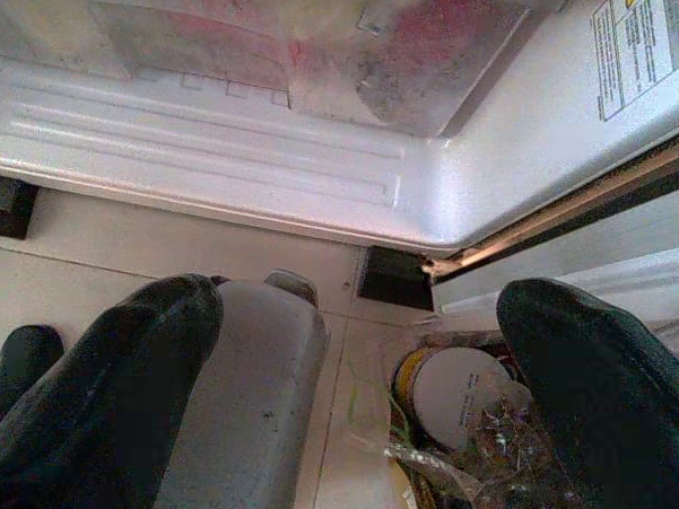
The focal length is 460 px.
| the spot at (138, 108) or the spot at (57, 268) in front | spot at (138, 108) |
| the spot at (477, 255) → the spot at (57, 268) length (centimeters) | 52.2 |
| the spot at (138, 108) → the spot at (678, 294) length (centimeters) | 50.5 |
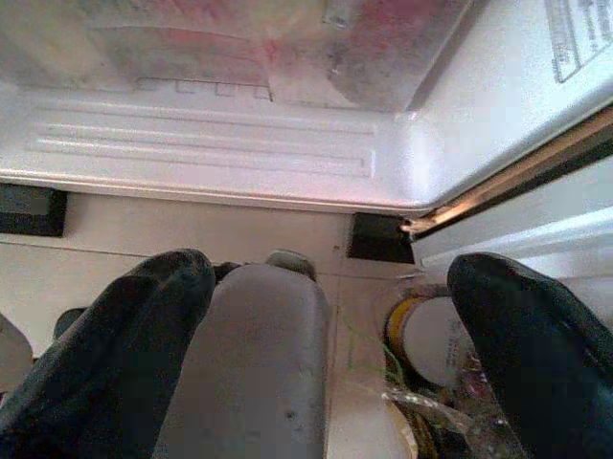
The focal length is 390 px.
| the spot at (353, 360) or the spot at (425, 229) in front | spot at (425, 229) |
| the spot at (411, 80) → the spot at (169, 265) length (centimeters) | 38.7 |
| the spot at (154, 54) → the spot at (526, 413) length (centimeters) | 45.4 |
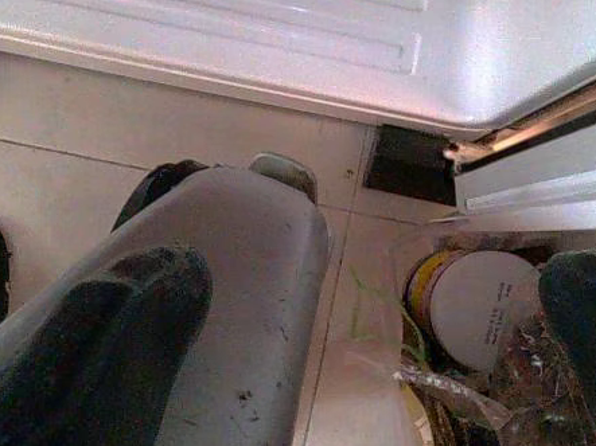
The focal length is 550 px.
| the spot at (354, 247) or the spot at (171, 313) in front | spot at (171, 313) |
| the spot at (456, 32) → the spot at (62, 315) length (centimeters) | 46.1 |
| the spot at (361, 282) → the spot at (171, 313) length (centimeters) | 53.2 |
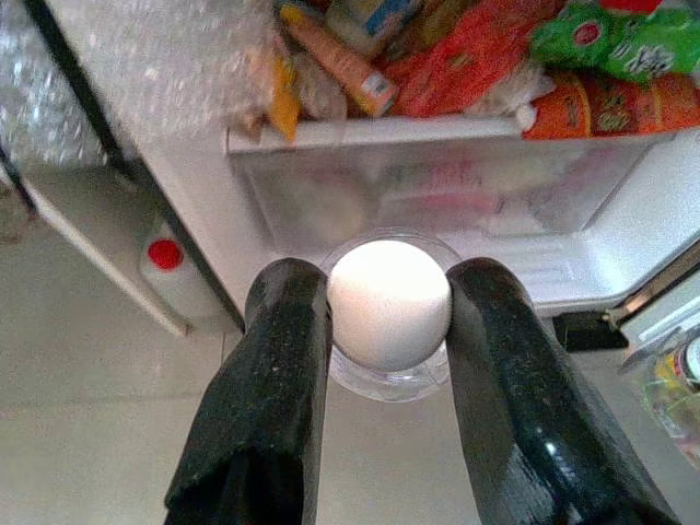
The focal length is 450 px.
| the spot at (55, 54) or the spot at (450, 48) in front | spot at (55, 54) |
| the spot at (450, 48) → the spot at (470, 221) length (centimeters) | 26.8 |
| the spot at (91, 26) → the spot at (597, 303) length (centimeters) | 78.3 |
